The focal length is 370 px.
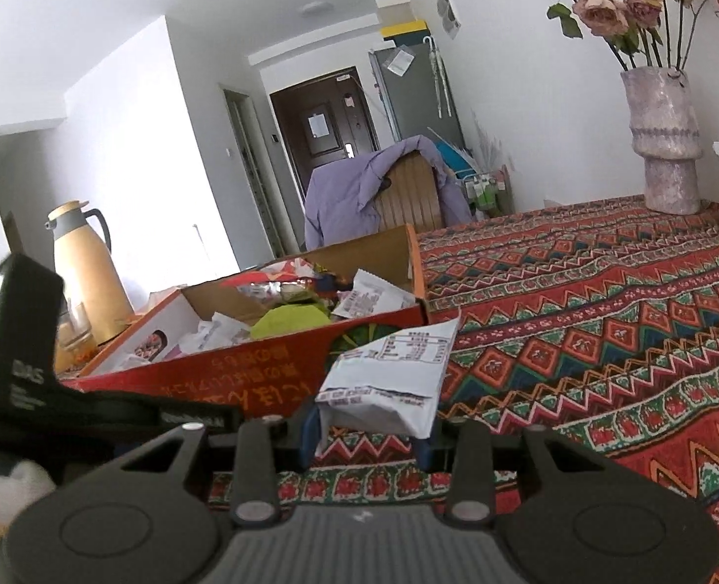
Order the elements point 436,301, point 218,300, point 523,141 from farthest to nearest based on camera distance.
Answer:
1. point 523,141
2. point 218,300
3. point 436,301

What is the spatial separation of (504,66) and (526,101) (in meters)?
0.24

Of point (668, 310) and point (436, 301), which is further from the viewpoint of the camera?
point (436, 301)

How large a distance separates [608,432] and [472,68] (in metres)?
2.22

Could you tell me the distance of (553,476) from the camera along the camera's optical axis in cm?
6.1

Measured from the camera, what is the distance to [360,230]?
118.9 cm

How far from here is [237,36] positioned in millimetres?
3122

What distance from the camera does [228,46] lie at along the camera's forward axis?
3.29 metres

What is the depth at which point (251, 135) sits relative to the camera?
3.80 metres

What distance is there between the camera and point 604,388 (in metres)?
0.19

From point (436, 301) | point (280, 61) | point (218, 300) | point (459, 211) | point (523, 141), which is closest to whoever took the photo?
point (436, 301)

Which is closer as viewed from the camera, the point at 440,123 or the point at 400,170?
the point at 400,170

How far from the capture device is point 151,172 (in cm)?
258.0

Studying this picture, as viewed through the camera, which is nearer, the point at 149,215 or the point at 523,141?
the point at 523,141

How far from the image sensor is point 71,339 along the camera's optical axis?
20.47 inches

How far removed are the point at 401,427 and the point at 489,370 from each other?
6.36 inches

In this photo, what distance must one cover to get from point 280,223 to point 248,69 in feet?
6.91

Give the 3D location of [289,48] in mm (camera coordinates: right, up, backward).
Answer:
(-872, 3052, -3779)

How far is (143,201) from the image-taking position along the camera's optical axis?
2.67 metres

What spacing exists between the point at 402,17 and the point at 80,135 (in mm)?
3302

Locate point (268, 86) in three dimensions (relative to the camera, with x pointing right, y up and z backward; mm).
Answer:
(-1200, 2740, -4222)

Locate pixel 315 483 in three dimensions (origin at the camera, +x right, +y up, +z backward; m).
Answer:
(-0.026, -0.111, -0.191)
